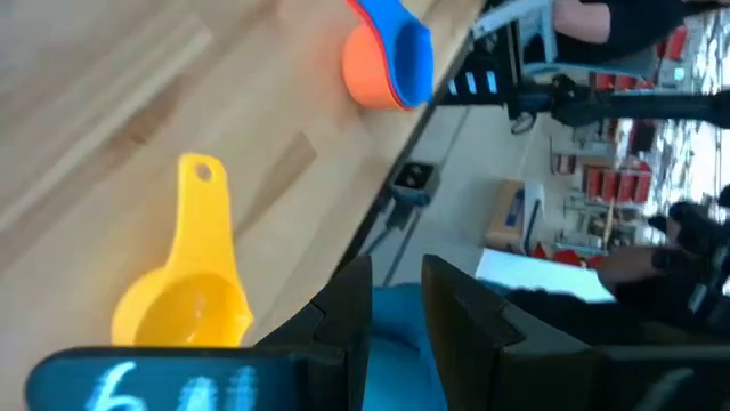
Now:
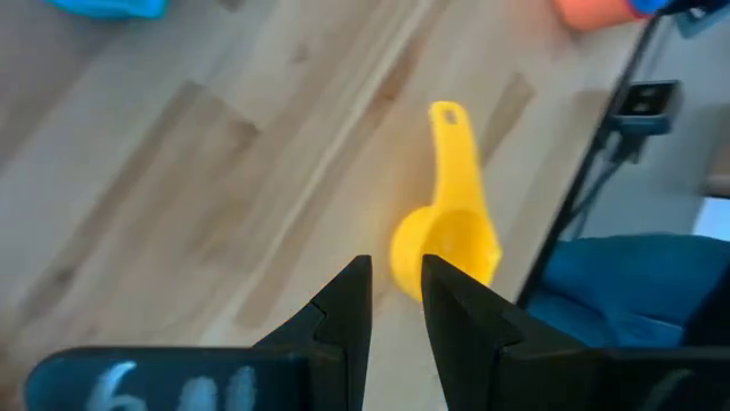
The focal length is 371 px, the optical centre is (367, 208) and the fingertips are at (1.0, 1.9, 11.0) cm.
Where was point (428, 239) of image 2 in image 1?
[156, 304]
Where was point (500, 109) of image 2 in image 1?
[280, 164]
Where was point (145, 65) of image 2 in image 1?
out of view
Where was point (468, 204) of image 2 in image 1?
[213, 268]
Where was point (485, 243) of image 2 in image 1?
[237, 308]
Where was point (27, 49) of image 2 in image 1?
out of view
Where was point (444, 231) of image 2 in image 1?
[186, 295]
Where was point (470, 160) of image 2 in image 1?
[221, 221]
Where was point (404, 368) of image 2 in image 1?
out of view
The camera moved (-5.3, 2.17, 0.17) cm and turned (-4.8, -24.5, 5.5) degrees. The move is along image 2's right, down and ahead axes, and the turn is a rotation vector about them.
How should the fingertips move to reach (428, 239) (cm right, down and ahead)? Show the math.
Same point in image 1: (156, 304)
Lens distortion: small
Corrected for the turn = (156, 304) rotated by (4.8, 24.5, -5.5) degrees = (342, 271)
Disparity in x = 342 - 428 = -86 px
Pixels from centre = 342 - 367 = -25 px
Depth = (focal length * move right - pixels from centre * move ahead) / disparity = (371 * (-5.3) - (-25) * 0.17) / (-86) = (-1966.3 - (-4.25)) / (-86) = -1962.05 / (-86) = 22.8 cm
Right of the camera = (x - centre x) * depth / focal length = (428 - 367) * 22.8 / 371 = 3.7 cm
Down from the camera = (y - centre y) * depth / focal length = (239 - 208) * 22.8 / 371 = 1.9 cm
Offset = (right, down, depth) - fingertips = (3.7, 1.9, 22.8) - (1.0, 1.9, 11.0) = (2.7, 0.0, 11.8) cm
Would the fingertips close on that exact spot? no
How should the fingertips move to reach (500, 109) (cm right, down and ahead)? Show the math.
Same point in image 1: (280, 164)
Lens distortion: small
Corrected for the turn = (280, 164) rotated by (4.8, 24.5, -5.5) degrees = (436, 133)
Disparity in x = 436 - 500 = -64 px
Pixels from centre = 436 - 367 = 69 px
Depth = (focal length * move right - pixels from centre * move ahead) / disparity = (371 * (-5.3) - 69 * 0.17) / (-64) = (-1966.3 - 11.73) / (-64) = -1978.03 / (-64) = 30.9 cm
Right of the camera: about 11.1 cm
Down from the camera: about -8.4 cm
Offset = (right, down, depth) - fingertips = (11.1, -8.4, 30.9) - (1.0, 1.9, 11.0) = (10.1, -10.3, 19.9) cm
Would the fingertips close on that exact spot? no
